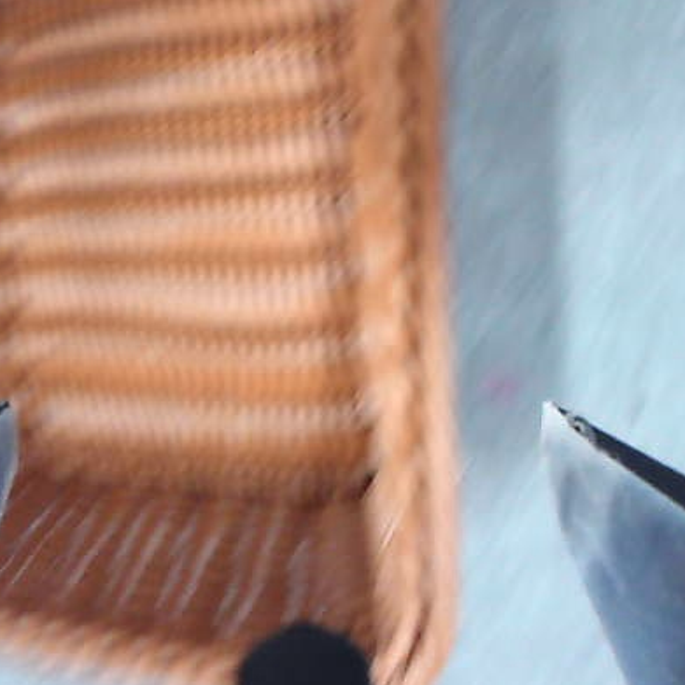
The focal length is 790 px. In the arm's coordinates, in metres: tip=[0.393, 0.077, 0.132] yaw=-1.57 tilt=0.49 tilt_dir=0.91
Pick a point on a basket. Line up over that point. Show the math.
Basket: at (142, 258)
Where the gripper would land: (423, 342)
Offset right in the picture ≈ -0.097 m
Offset up in the picture ≈ 0.019 m
Picture right, in the arm's axes = (cos(yaw), sin(yaw)) = (cos(-1.57), sin(-1.57)) = (0.001, -1.000)
Picture up, in the arm's axes = (-sin(yaw), cos(yaw)) = (1.000, 0.001)
Move = offset right × picture right + offset up × picture up = -0.097 × (0.001, -1.000) + 0.019 × (1.000, 0.001) = (0.019, 0.097) m
Target = tip + move = (0.393, 0.077) + (0.019, 0.097) = (0.412, 0.174) m
Distance to move = √(0.019² + 0.097²) = 0.099 m
Lined up to begin with (within 0.02 m)? 0.099 ≥ 0.02, so no
